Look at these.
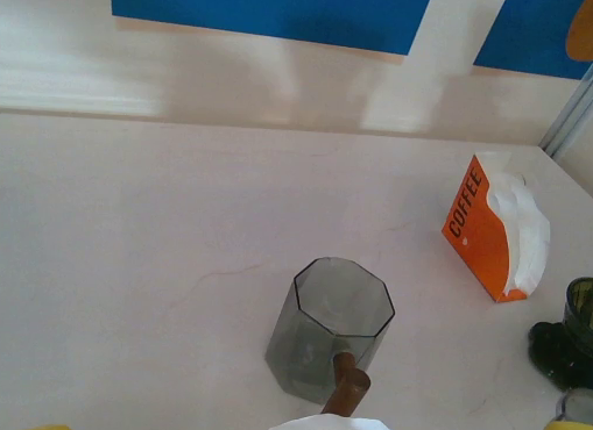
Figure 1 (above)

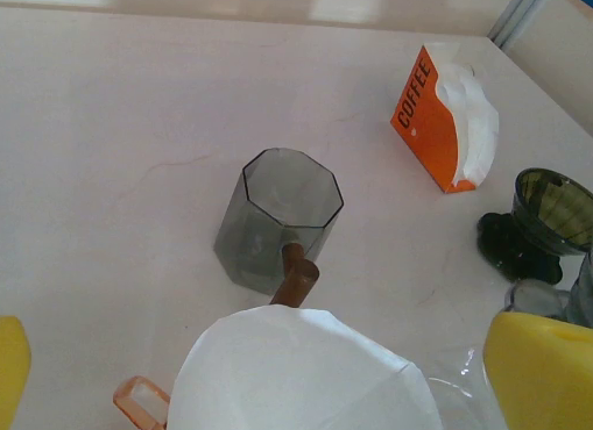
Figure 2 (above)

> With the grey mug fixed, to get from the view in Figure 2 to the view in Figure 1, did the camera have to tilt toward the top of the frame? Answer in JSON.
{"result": "yes"}
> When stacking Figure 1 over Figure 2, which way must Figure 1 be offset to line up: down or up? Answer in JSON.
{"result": "up"}
